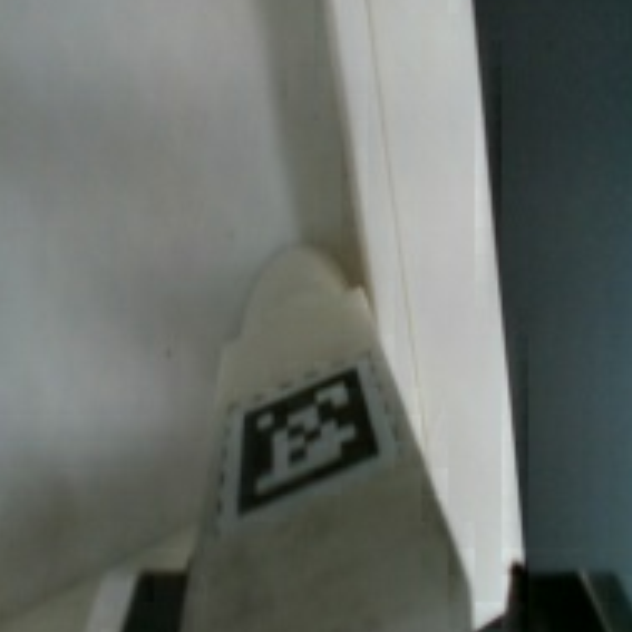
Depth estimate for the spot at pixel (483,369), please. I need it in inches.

Around 4.9in.

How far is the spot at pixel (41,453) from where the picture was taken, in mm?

146mm from the camera.

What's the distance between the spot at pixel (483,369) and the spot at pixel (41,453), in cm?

The distance is about 11.8cm.

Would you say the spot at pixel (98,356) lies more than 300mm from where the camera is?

nope

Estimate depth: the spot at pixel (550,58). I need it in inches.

That's 5.6in.

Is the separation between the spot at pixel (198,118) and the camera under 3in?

nope

